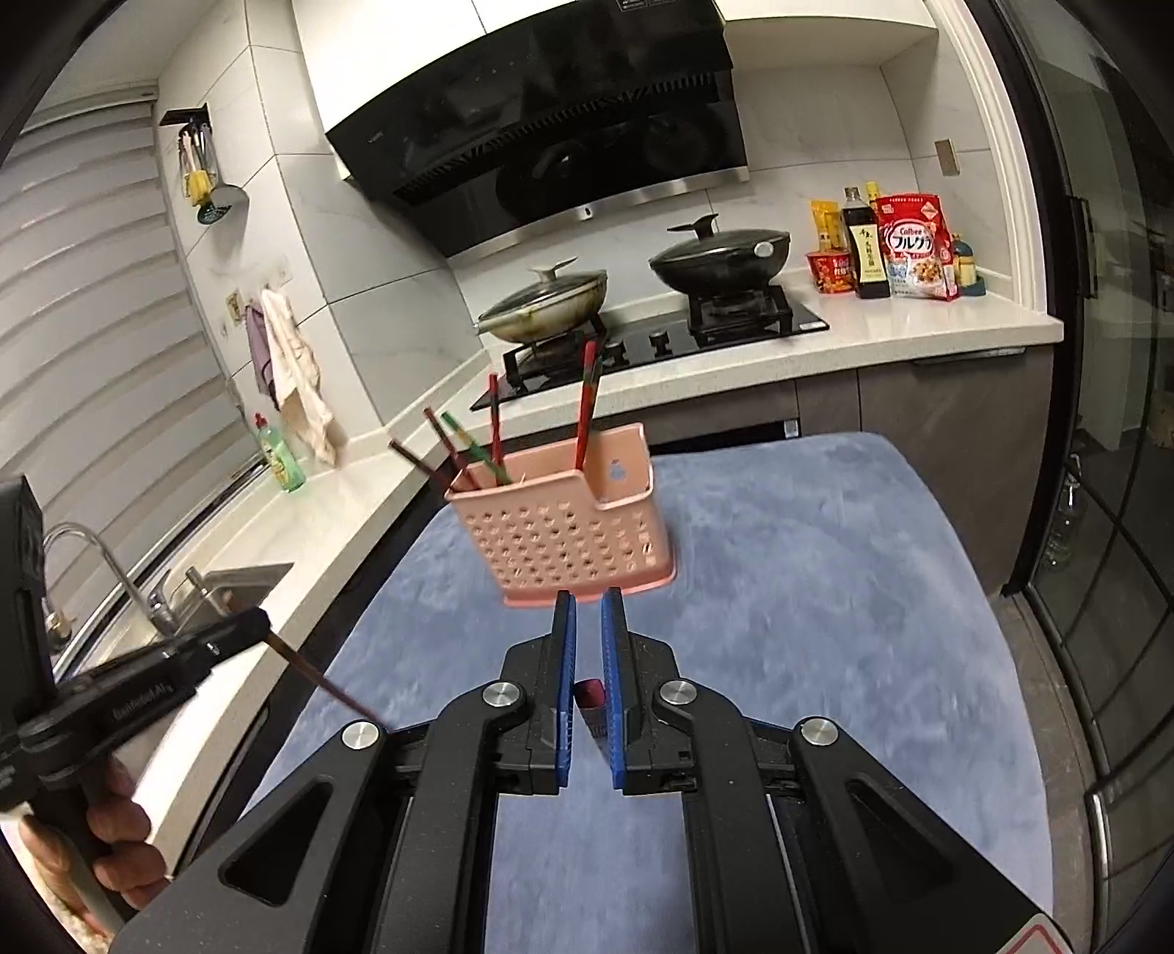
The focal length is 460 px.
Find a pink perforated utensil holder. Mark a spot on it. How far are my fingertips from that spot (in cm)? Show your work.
Where the fingertips would meet: pixel (593, 618), depth ≈ 12.9 cm
Pink perforated utensil holder: pixel (585, 531), depth ≈ 40.2 cm
Ahead = object depth − fingertip depth = 40.2 − 12.9 = 27.3 cm
Right of the fingertips ≈ -0.5 cm
Down from the fingertips ≈ -0.3 cm
Total distance = √(ahead² + right² + down²) = √(27.3² + (-0.5)² + (-0.3)²) = 27.3 cm
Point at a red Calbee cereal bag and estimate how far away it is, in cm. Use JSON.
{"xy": [915, 236], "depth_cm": 69.4}
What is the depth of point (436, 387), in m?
1.10
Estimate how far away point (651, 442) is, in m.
0.82
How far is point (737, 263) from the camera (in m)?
0.76
